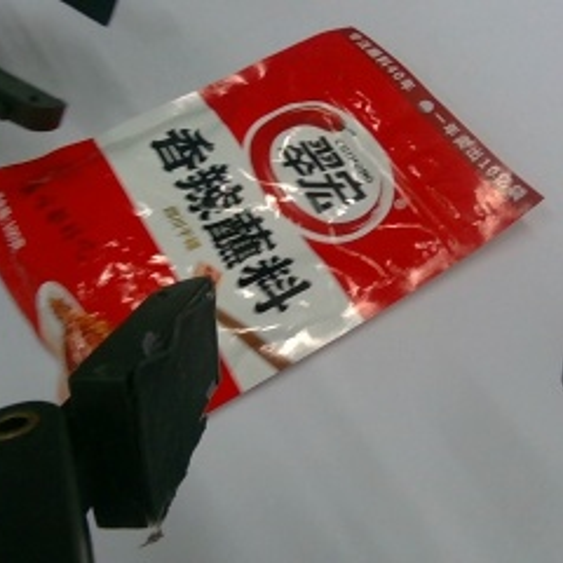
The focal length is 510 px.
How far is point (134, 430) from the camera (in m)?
0.066
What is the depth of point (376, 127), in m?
0.259
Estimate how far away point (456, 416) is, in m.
0.209
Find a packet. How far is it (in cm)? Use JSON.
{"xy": [303, 184], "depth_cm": 24.5}
